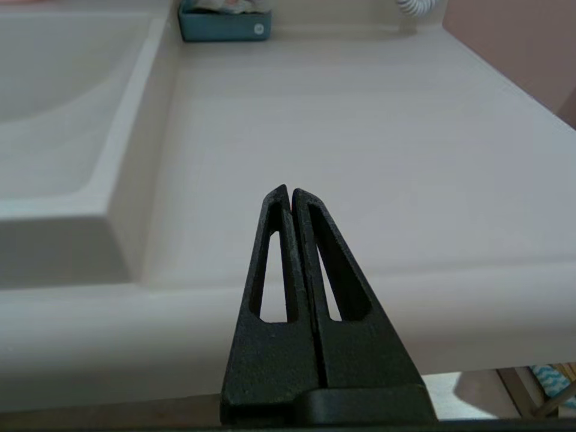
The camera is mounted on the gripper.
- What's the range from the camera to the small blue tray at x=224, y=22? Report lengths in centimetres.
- 47.7 cm
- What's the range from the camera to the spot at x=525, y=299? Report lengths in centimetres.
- 22.7 cm
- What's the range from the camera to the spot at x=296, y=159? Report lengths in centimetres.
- 31.6 cm
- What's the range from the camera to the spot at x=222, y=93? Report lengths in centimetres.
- 39.4 cm
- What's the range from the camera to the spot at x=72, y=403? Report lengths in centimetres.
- 21.0 cm
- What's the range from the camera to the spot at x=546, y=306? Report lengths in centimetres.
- 22.7 cm
